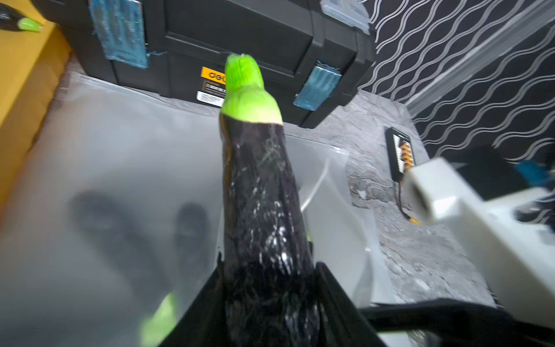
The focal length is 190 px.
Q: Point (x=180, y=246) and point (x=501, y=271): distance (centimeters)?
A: approximately 26.8 cm
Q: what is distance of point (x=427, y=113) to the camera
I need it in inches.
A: approximately 24.8 in
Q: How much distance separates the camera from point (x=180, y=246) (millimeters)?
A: approximately 232 mm
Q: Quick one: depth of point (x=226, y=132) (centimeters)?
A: approximately 9.3 cm
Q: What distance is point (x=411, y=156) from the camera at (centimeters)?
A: approximately 47.2 cm
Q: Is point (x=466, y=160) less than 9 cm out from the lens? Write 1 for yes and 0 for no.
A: 0
